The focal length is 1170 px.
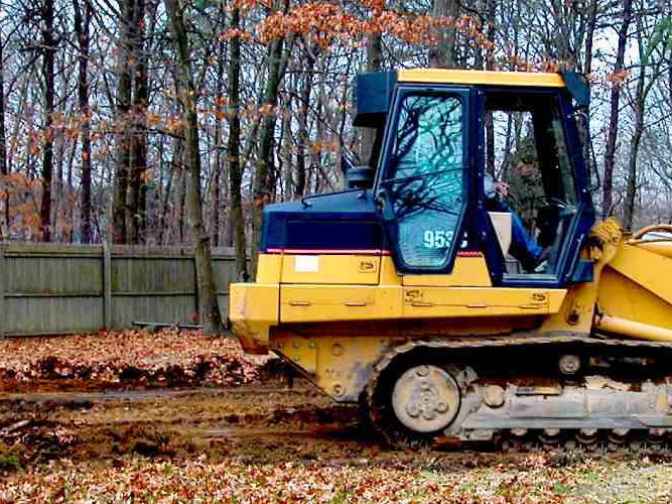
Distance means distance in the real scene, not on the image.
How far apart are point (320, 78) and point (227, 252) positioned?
6.17 meters

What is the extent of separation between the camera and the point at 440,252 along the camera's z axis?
8315 mm

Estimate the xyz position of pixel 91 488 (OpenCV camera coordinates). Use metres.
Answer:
(-1.46, 1.41, 6.94)

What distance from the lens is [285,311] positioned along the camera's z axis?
27.3 feet

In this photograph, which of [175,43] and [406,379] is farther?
[175,43]

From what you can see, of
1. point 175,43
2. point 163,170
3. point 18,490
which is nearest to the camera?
point 18,490

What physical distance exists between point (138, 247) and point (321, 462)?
554 inches

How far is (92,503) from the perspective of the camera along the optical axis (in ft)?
21.4

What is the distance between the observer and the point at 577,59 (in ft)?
86.6

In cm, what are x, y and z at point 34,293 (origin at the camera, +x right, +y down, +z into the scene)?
(-510, 71, 1972)

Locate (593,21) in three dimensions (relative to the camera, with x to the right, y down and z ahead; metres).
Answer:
(5.80, -5.18, 26.22)

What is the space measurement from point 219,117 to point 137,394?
923cm

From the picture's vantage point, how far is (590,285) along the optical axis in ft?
28.2

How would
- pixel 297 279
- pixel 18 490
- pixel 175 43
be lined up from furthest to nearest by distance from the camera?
pixel 175 43 > pixel 297 279 > pixel 18 490

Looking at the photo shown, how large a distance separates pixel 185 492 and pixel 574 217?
11.5 ft

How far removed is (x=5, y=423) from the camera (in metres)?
9.52

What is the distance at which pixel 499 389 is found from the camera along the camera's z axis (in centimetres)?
853

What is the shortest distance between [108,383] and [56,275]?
787 cm

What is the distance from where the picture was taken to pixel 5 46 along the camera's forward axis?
28.0m

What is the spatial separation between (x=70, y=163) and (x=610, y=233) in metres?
29.5

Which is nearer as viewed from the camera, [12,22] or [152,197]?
[12,22]

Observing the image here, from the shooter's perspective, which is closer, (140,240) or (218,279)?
(218,279)

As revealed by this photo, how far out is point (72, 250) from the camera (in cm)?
2038
